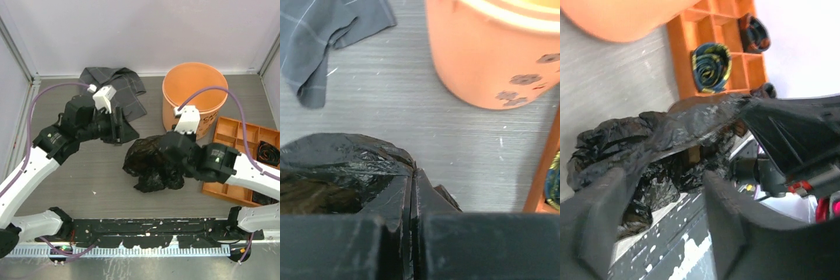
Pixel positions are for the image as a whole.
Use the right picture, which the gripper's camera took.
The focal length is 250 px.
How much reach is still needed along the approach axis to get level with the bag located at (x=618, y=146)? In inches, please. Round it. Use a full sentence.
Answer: Measured along the approach axis, the fingertips are short of the bag located at (x=618, y=146) by 2 in.
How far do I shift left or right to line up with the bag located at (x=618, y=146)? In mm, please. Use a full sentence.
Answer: Measured sideways from the fingers, the position of the bag located at (x=618, y=146) is 39 mm to the left.
